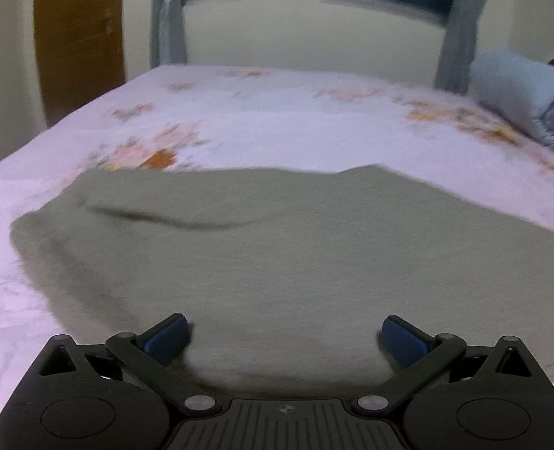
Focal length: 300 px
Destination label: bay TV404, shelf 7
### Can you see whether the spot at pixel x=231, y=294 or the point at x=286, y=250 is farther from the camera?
the point at x=286, y=250

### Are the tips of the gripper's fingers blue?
Yes, they're blue

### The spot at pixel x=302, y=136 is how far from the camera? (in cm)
43.4 cm

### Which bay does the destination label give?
TV404

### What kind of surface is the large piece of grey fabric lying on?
It is lying on what looks like a bed with a pale, floral-patterned sheet.

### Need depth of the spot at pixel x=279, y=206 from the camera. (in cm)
25.8 cm

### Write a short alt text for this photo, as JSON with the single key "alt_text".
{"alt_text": "A black gripper with blue fingertips in front of grey fabric spread on a pale floral sheet"}

